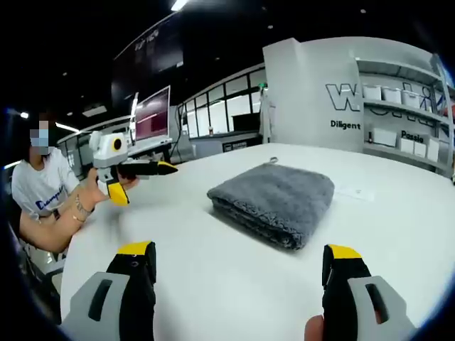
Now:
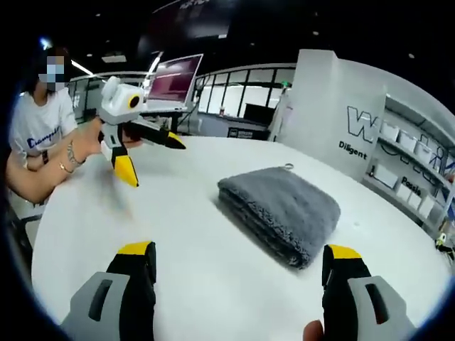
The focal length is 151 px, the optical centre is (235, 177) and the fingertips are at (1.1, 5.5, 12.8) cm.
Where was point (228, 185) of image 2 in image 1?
[214, 193]
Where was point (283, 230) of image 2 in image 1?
[267, 216]
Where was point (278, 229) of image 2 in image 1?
[263, 216]
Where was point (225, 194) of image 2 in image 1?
[216, 202]
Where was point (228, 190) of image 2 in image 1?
[216, 197]
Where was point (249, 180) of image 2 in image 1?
[234, 182]
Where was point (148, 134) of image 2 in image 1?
[141, 169]
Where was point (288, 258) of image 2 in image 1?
[281, 242]
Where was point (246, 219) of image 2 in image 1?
[237, 218]
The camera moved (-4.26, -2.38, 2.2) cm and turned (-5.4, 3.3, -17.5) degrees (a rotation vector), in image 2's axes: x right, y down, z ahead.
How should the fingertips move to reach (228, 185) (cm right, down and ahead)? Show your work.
Match in image 1: (214, 193)
Lens distortion: small
With the camera's turn undone = (214, 193) rotated by (5.4, -3.3, 17.5) degrees = (204, 171)
Disparity in x = 204 - 228 = -24 px
Pixels from centre = 204 - 235 = -31 px
Depth = (focal length * move right - pixels from centre * move ahead) / disparity = (151 * (-4.26) - (-31) * 2.2) / (-24) = (-643.26 - (-68.2)) / (-24) = -575.06 / (-24) = 24.0 cm
Right of the camera ≈ -1.2 cm
Down from the camera ≈ 1.4 cm
From the fingertips = (right, down, depth) - fingertips = (-1.2, 1.4, 24.0) - (1.1, 5.5, 12.8) = (-2.3, -4.1, 11.2) cm
Would the fingertips close on that exact spot? no
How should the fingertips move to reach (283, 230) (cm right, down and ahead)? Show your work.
Match in image 1: (267, 216)
Lens distortion: too large to triangulate
Depth by eye ≈ 17.0 cm
Right of the camera ≈ 5.8 cm
Down from the camera ≈ 6.6 cm
From the fingertips = (right, down, depth) - fingertips = (5.8, 6.6, 17.0) - (1.1, 5.5, 12.8) = (4.7, 1.1, 4.2) cm
Would the fingertips close on that exact spot? no
